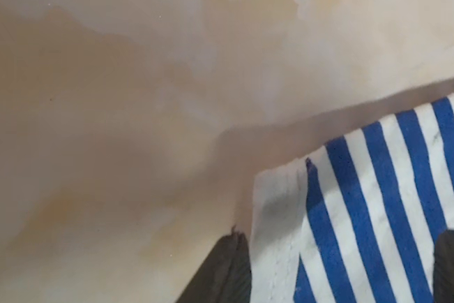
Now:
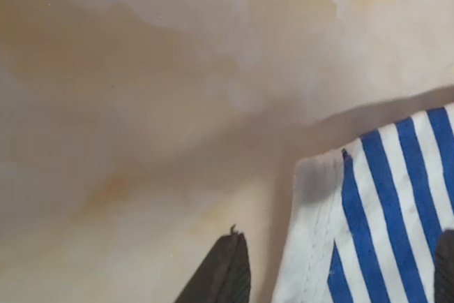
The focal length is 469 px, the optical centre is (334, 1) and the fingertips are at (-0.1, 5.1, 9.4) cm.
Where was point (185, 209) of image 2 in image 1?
[138, 229]
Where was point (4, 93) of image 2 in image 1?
out of view
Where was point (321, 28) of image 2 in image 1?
[281, 30]
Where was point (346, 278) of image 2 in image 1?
[313, 294]
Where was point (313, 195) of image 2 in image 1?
[276, 208]
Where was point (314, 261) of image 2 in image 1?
[278, 278]
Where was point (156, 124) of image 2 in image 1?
[102, 139]
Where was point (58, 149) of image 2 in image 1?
out of view
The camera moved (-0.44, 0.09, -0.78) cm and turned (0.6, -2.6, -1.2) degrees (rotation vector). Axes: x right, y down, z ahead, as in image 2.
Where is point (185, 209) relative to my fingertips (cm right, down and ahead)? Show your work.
In image 1: (138, 229)
Lens distortion: small
Without the rotation = (138, 229) rotated by (-0.6, 2.6, 1.2) degrees = (157, 227)
Disparity in x = 157 - 185 = -28 px
Pixels from centre = 157 - 334 = -177 px
Depth = (focal length * move right - pixels from centre * move ahead) / disparity = (469 * (-0.44) - (-177) * (-0.78)) / (-28) = (-206.36 - 138.06) / (-28) = -344.42 / (-28) = 12.3 cm
Right of the camera: about -3.9 cm
Down from the camera: about 5.1 cm
From the fingertips = (right, down, depth) - fingertips = (-3.9, 5.1, 12.3) - (-0.1, 5.1, 9.4) = (-3.8, 0.0, 2.9) cm
Would closing now pinch that exact spot? no
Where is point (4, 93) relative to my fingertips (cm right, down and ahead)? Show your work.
In image 1: out of view, so can't triangulate
Estimated depth: about 11.4 cm
Right of the camera = (x - centre x) * depth / focal length = (4 - 334) * 11.4 / 469 = -8.0 cm
Down from the camera = (y - centre y) * depth / focal length = (93 - 1) * 11.4 / 469 = 2.2 cm
From the fingertips = (right, down, depth) - fingertips = (-8.0, 2.2, 11.4) - (-0.1, 5.1, 9.4) = (-7.9, -2.9, 2.0) cm
Would closing now pinch that exact spot? no
